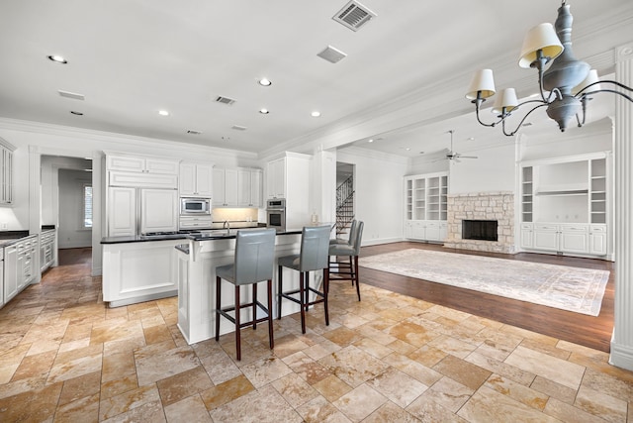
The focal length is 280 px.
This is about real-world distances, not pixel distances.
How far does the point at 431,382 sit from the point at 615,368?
157cm

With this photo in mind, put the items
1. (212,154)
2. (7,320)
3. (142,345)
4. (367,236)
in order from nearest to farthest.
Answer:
(142,345), (7,320), (212,154), (367,236)

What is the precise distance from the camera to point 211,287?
284 cm

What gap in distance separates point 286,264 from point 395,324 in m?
1.38

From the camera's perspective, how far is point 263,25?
8.40ft

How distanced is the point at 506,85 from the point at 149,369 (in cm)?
443

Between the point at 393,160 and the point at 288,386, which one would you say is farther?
the point at 393,160

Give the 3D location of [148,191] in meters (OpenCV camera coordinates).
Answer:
(-3.42, -0.40, 5.69)

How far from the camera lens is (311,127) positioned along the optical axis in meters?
5.61

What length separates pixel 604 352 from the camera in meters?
2.50

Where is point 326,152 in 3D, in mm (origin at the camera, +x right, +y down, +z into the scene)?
(216, -1232, 5797)

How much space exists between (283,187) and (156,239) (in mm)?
2675

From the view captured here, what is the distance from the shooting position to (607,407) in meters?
1.81

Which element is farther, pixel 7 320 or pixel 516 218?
pixel 516 218

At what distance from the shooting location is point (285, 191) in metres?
5.82

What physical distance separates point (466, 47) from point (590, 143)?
691cm

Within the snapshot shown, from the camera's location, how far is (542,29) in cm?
144

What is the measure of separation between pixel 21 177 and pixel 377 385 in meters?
6.87

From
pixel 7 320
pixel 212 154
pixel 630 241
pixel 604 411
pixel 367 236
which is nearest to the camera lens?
pixel 604 411

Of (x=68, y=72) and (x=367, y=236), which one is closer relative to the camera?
(x=68, y=72)

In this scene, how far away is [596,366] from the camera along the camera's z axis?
228cm

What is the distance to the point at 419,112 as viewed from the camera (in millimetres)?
3918

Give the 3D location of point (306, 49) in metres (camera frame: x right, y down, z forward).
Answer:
(-0.11, -1.69, 2.92)
